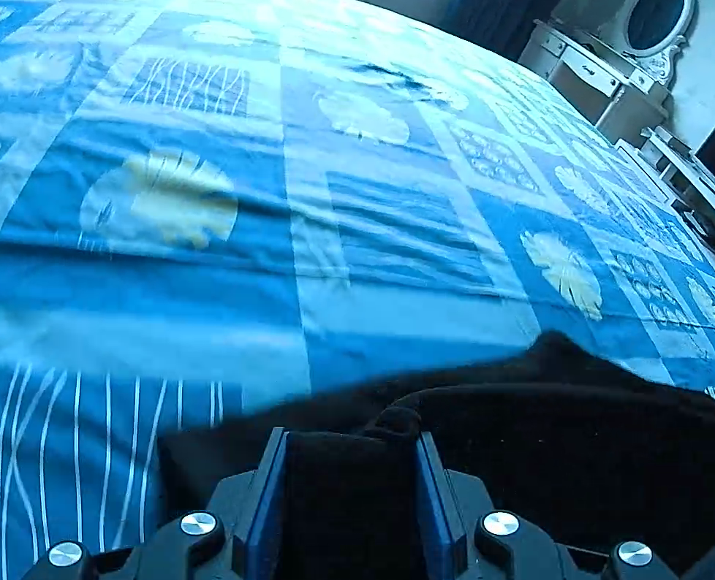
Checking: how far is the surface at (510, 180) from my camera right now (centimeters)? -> 60.5 cm
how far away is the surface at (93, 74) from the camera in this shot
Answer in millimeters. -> 418 mm
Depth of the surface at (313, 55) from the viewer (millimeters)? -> 678 mm
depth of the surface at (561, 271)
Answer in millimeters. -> 478 mm
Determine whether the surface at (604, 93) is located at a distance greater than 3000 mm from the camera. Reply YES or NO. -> NO
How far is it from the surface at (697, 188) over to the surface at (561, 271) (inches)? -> 74.0 in
